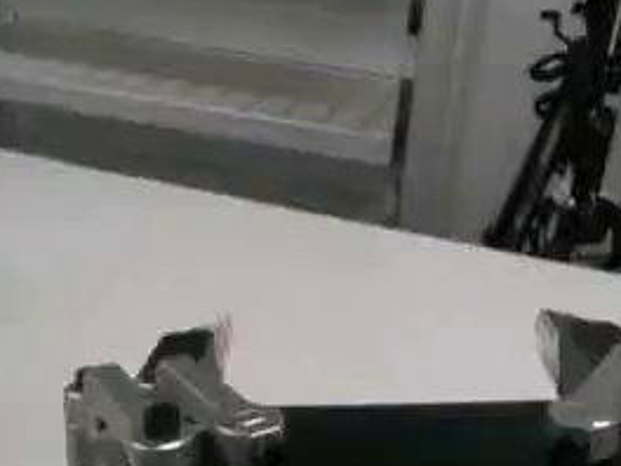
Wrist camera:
Between the point at x=1, y=52 and the point at x=142, y=158, the one closer to the camera is the point at x=1, y=52.
The segment joining the point at x=142, y=158 and the point at x=382, y=283 has a length of 1109 millimetres.
The camera sees the point at x=563, y=104 at a depth of 1054 millimetres.
